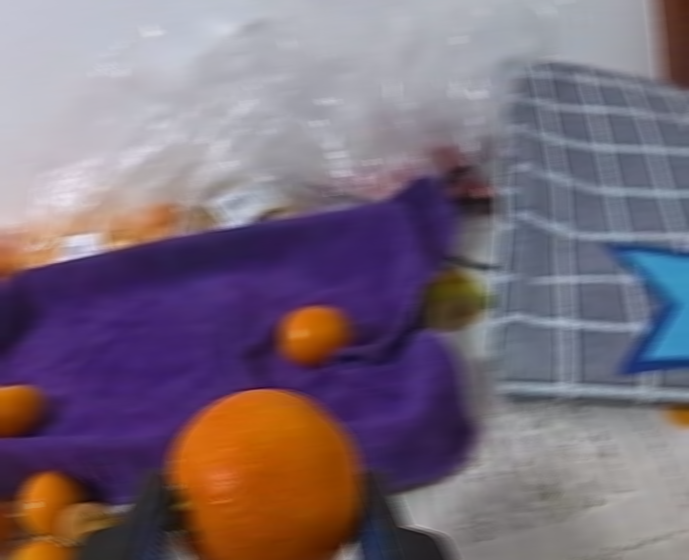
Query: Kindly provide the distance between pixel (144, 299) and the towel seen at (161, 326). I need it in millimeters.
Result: 51 mm
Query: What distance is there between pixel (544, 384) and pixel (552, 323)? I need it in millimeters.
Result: 37 mm
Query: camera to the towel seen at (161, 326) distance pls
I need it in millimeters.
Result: 360 mm
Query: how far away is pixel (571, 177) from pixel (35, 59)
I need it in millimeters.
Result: 501 mm
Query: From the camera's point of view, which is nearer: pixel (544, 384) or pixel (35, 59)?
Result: pixel (544, 384)
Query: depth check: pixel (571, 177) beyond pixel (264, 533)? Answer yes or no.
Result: yes
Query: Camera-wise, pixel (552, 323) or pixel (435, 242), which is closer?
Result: pixel (552, 323)
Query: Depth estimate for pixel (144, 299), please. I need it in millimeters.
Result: 399 mm
